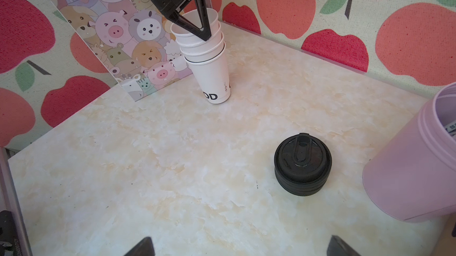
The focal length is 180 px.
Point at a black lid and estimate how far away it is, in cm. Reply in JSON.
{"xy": [302, 155], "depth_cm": 28.5}
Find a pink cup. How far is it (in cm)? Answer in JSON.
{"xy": [426, 179], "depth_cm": 19.5}
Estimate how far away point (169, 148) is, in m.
0.393
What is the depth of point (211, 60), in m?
0.339
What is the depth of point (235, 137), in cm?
38.4
